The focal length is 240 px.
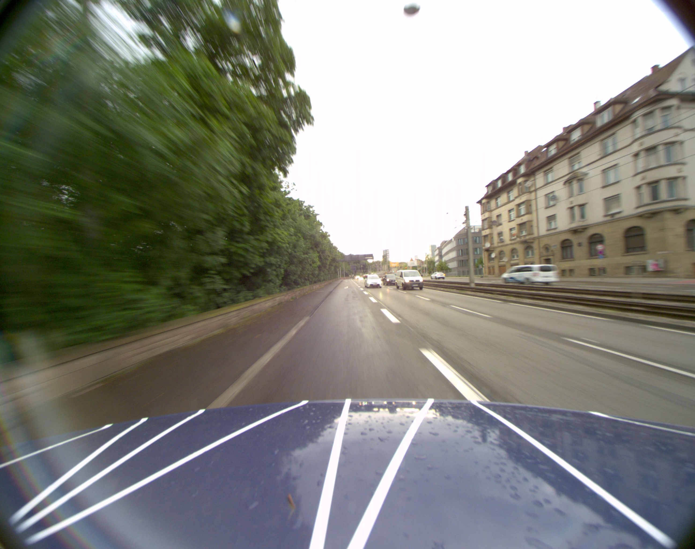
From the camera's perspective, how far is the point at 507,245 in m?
42.9

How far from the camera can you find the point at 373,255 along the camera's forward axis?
63.4 meters

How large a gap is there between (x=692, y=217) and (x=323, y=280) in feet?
130

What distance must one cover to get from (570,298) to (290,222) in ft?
67.6

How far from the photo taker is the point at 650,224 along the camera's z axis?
900 inches

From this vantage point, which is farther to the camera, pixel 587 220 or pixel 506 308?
pixel 587 220

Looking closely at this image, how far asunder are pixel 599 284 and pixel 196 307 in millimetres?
30051

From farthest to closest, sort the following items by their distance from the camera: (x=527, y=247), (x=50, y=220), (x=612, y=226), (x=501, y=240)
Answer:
(x=501, y=240)
(x=527, y=247)
(x=612, y=226)
(x=50, y=220)

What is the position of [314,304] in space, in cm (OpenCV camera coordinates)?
(-190, 152, 1348)

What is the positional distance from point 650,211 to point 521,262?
17.8m

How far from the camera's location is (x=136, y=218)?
14.8ft

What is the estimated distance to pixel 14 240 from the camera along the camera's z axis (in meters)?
2.25

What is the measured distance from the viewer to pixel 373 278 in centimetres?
3035

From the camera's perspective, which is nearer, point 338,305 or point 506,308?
point 506,308

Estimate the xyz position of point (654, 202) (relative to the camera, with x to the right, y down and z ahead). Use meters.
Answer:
(27.93, -6.82, 22.27)

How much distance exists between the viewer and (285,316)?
9.76m

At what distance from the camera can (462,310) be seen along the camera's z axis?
35.0 ft

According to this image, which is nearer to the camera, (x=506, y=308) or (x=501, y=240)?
(x=506, y=308)

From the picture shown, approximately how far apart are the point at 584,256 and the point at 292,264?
34452 mm

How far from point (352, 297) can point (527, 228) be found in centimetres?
3480

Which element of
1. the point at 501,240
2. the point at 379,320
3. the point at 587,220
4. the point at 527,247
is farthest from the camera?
the point at 501,240

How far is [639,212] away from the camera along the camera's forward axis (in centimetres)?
2323

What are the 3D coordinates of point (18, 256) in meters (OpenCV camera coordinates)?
(-3.21, -0.20, 2.37)
